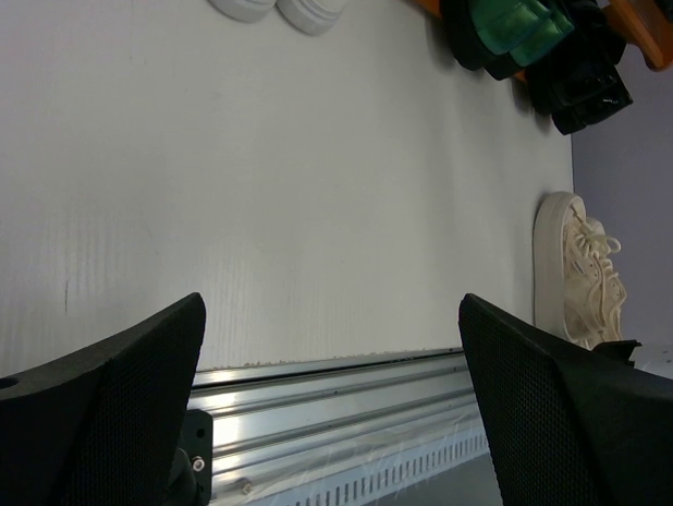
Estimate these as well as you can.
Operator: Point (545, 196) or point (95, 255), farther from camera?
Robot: point (545, 196)
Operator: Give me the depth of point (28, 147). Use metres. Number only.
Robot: 0.263
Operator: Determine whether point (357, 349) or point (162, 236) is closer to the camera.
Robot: point (162, 236)
